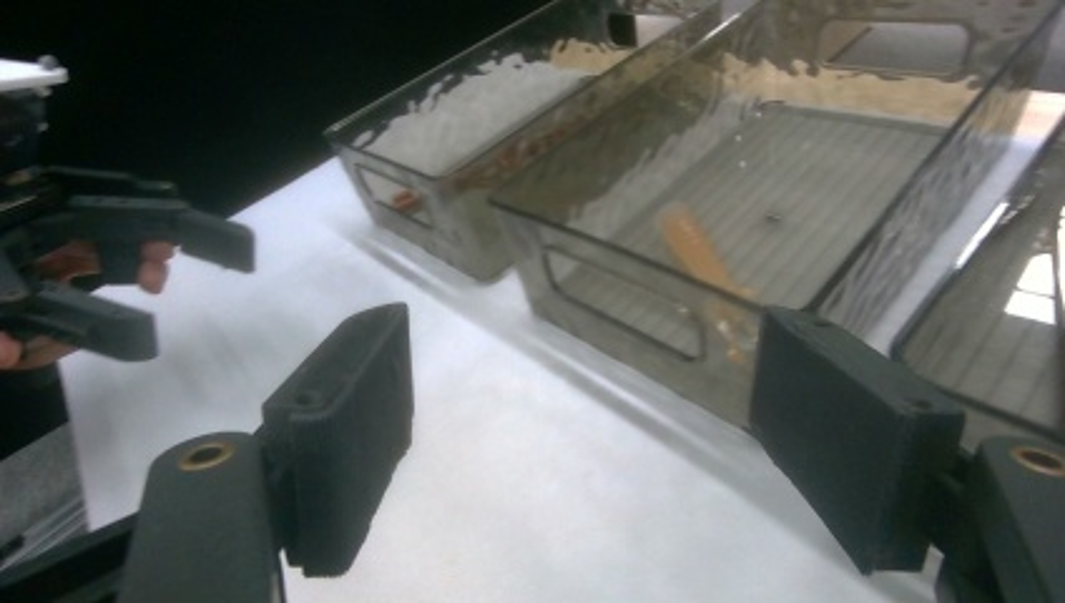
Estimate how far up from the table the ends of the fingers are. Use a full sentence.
The tool tip's height over the table is 0.127 m.
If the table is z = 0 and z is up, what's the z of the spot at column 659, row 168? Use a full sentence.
The spot at column 659, row 168 is 0.017 m above the table.
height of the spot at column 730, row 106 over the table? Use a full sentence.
Relative to the table, the height of the spot at column 730, row 106 is 0.016 m.
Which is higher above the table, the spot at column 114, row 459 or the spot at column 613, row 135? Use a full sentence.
The one that's higher is the spot at column 613, row 135.
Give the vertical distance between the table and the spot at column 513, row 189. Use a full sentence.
Relative to the table, the height of the spot at column 513, row 189 is 0.071 m.
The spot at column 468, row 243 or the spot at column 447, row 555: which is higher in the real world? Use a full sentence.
Of the spot at column 468, row 243 and the spot at column 447, row 555, the spot at column 468, row 243 is higher.
